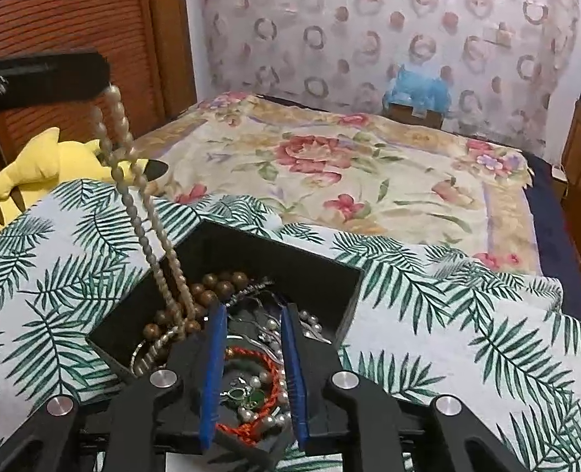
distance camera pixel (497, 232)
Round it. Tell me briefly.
Looking through the camera, pixel (497, 232) is about 78 centimeters away.
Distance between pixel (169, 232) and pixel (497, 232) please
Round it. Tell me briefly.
Taking depth into account, pixel (169, 232) and pixel (497, 232) are 81 centimeters apart.
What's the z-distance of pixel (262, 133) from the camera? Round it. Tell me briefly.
The z-distance from the camera to pixel (262, 133) is 121 centimeters.
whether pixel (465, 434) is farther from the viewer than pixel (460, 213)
No
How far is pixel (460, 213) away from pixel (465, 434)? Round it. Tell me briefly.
Taking depth into account, pixel (460, 213) and pixel (465, 434) are 89 centimeters apart.
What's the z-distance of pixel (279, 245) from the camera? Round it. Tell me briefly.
Pixel (279, 245) is at a depth of 23 centimeters.
